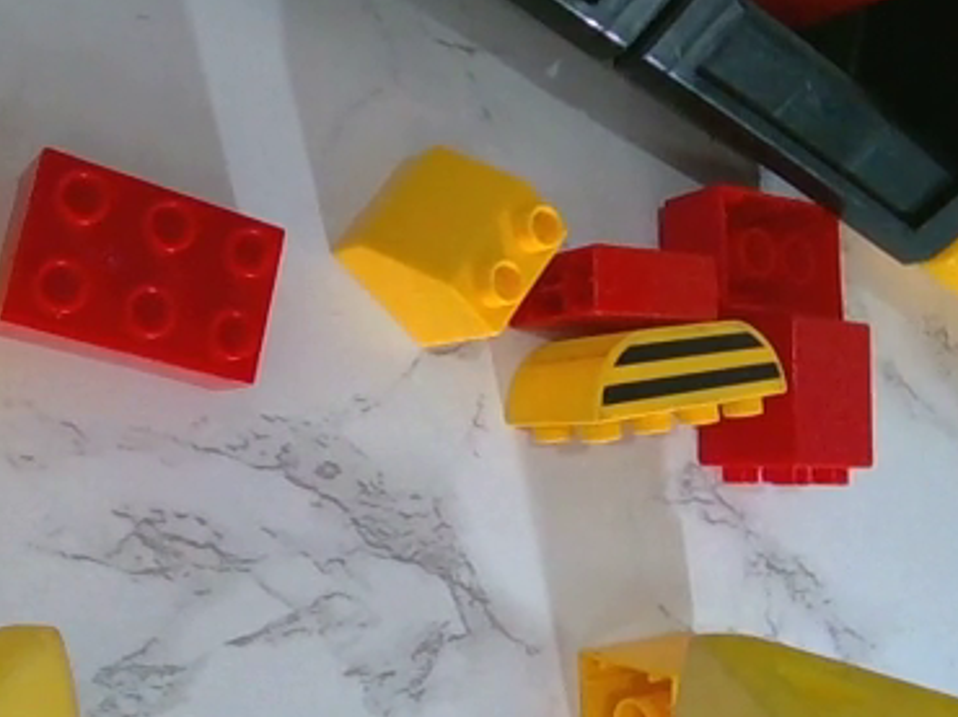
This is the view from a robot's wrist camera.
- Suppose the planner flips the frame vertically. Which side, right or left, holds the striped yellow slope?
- Right
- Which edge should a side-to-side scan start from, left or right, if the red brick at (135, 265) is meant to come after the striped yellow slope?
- Right
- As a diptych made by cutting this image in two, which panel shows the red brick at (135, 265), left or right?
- Left
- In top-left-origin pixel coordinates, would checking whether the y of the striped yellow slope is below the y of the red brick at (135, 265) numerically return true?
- No
